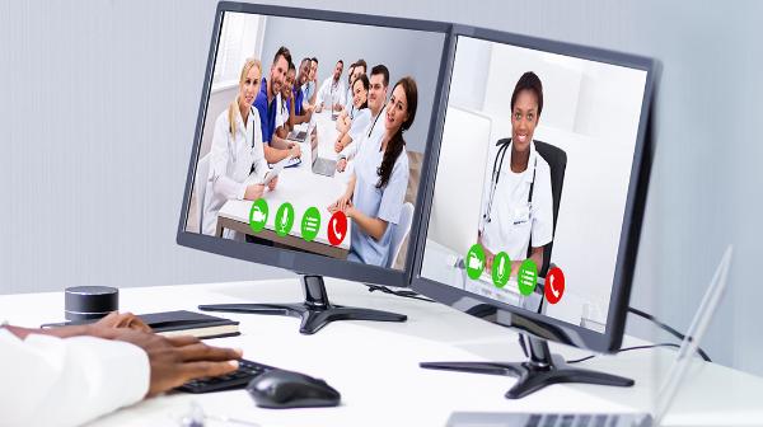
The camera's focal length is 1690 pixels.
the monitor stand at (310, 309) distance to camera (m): 2.12
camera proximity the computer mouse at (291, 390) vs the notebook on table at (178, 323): computer mouse
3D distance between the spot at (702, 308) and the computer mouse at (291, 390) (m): 0.55
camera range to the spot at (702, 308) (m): 1.24
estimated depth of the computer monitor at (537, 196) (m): 1.79
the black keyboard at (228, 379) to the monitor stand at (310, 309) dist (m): 0.37
